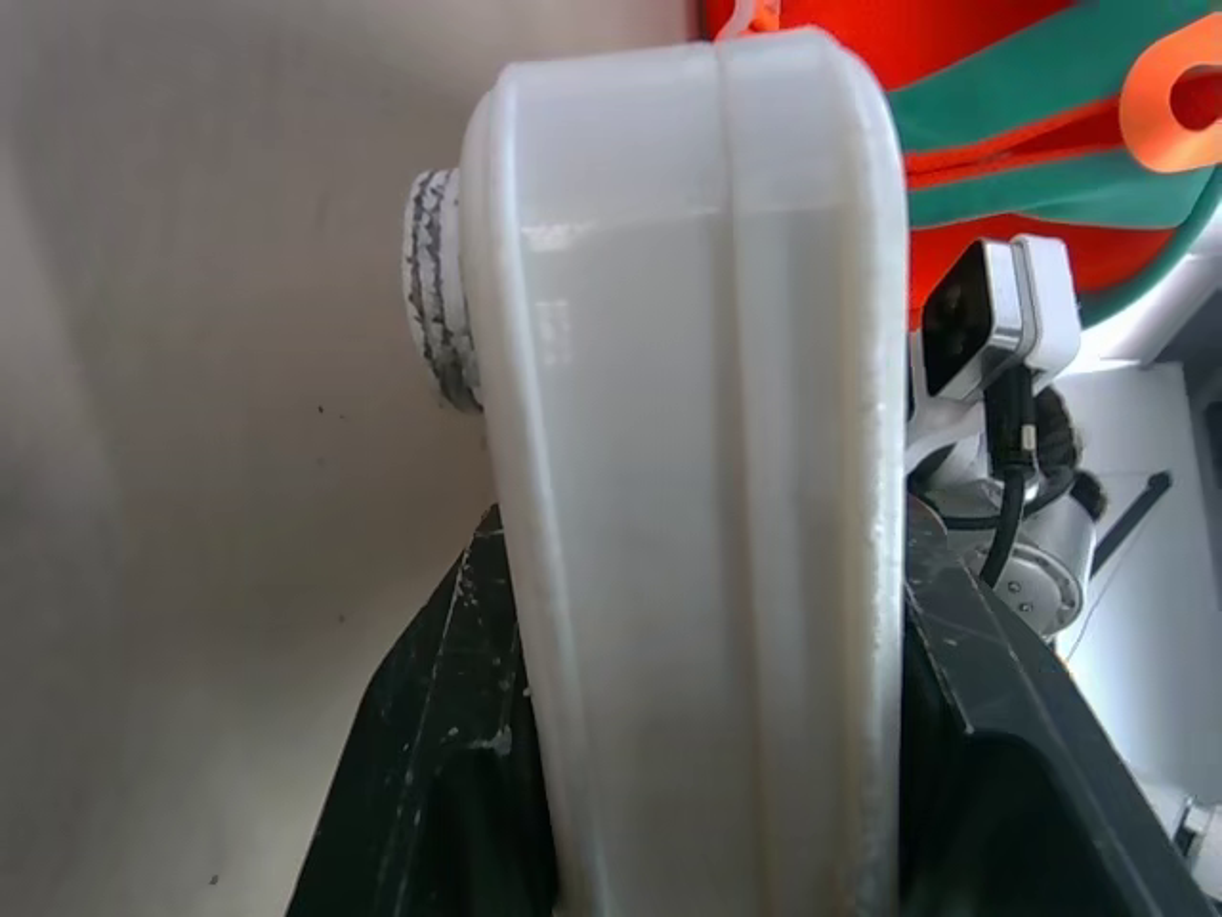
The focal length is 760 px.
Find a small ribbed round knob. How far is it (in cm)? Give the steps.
Location: (438, 291)
Endpoints: (424, 173), (448, 402)
Span in pixels = √((448 - 424)² + (402 - 173)²) = 230 px
Real span ≈ 2.1 cm
Depth = focal length × real span / span in pixels = 760 × 2.1 / 230 = 6.9 cm
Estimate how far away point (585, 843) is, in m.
0.063
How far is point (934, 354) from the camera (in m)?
0.246
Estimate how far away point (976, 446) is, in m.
0.270
